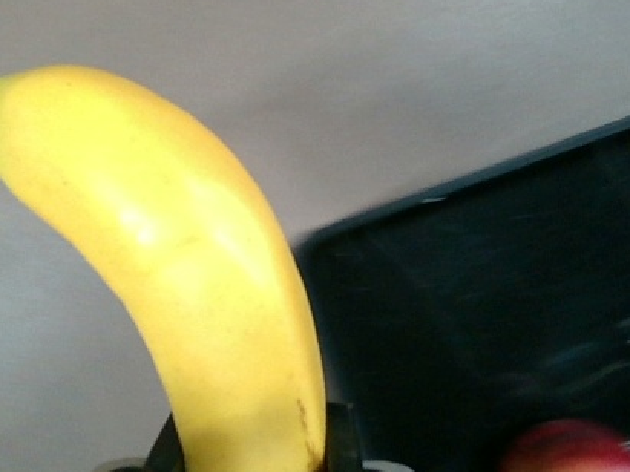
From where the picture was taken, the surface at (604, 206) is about 0.318 m away.
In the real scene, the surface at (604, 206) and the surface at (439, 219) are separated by 0.089 m, point to point.
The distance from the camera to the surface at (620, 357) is 0.325 m.
